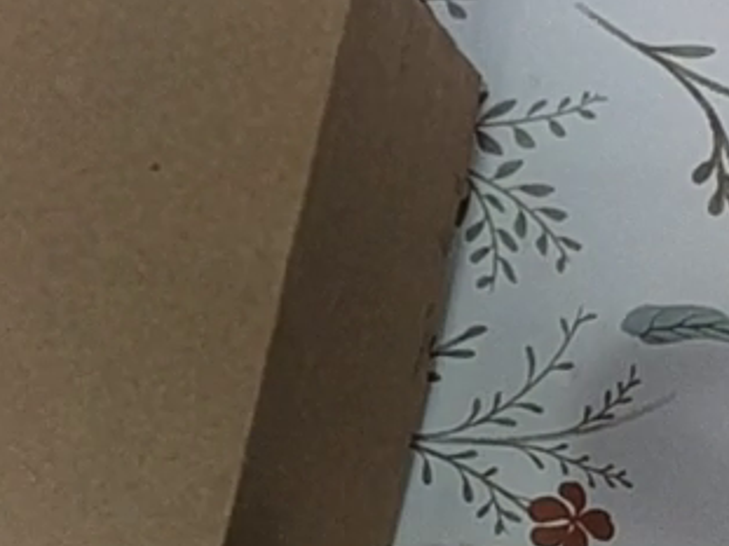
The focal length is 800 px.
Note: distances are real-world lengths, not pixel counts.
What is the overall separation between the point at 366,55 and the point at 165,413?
4.7cm

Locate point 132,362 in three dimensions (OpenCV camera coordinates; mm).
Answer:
(-27, 10, 89)

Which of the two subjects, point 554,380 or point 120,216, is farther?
point 554,380

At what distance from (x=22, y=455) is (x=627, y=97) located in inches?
4.38

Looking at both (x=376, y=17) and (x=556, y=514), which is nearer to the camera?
(x=376, y=17)

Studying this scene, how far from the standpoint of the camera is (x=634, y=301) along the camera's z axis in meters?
0.131

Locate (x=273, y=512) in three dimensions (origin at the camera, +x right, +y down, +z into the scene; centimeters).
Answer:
(-1.1, 2.9, 9.3)

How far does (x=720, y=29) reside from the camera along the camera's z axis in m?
0.128

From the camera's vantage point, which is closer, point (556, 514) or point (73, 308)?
point (73, 308)

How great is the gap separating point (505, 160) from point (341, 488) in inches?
2.52

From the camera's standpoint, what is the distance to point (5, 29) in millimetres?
99

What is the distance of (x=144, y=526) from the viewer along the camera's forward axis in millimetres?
87

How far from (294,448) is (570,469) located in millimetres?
59

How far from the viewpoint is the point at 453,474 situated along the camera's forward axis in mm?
139

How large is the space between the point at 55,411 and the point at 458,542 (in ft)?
0.254

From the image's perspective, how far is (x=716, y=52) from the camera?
0.128 meters

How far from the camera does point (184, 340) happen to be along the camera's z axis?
88mm

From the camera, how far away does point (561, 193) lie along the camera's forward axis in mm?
136

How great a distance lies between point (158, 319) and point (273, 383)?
15 millimetres

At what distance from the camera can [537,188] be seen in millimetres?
137

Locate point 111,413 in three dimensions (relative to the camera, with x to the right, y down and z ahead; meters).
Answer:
(-0.029, 0.017, 0.089)
